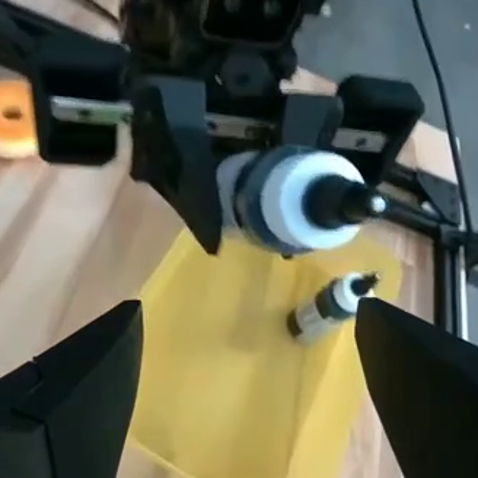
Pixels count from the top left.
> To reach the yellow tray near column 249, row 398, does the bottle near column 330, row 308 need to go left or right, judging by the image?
left
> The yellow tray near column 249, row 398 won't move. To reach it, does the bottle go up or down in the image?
down
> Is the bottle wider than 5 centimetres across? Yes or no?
no
